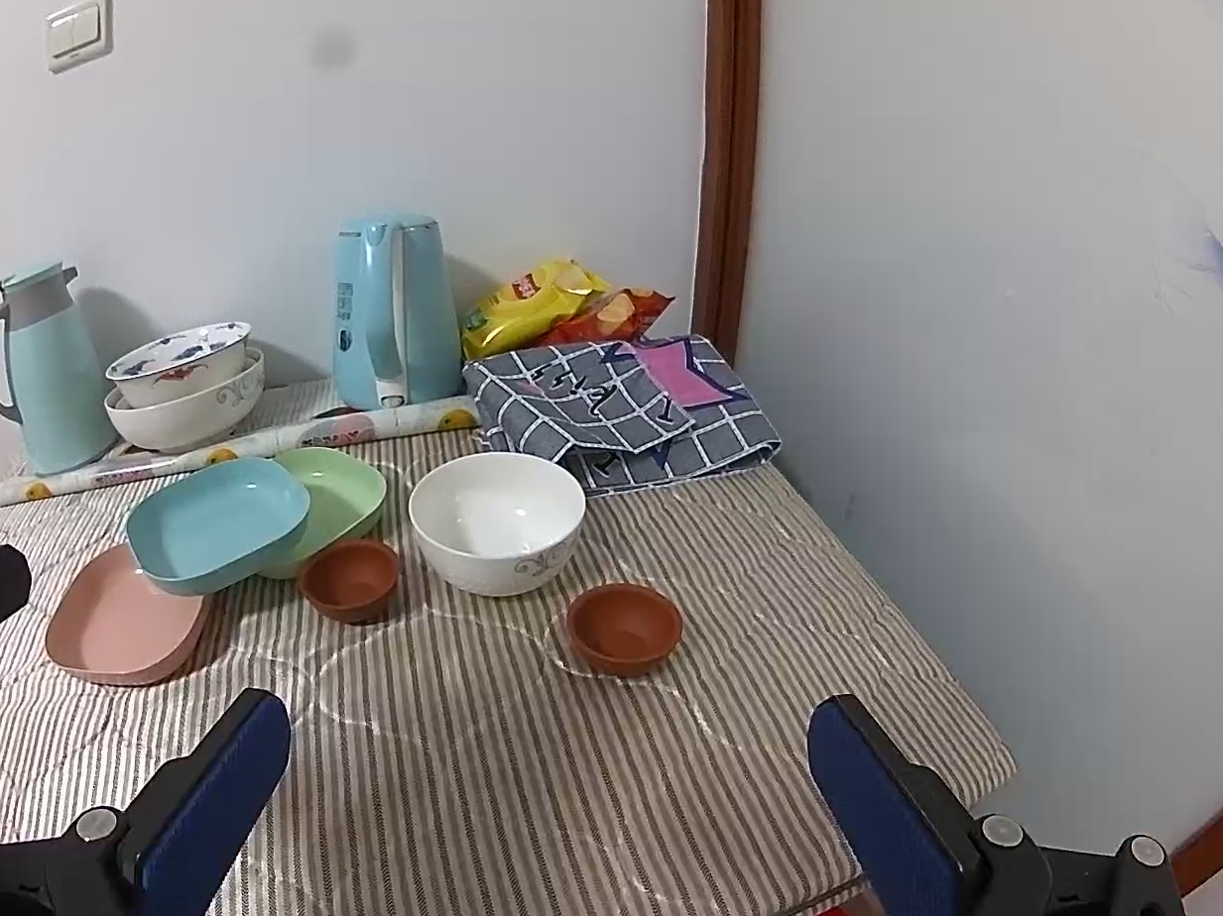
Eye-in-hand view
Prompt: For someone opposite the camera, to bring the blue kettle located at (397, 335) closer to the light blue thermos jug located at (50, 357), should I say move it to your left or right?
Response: right

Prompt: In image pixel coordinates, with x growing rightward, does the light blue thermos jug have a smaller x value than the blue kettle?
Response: yes

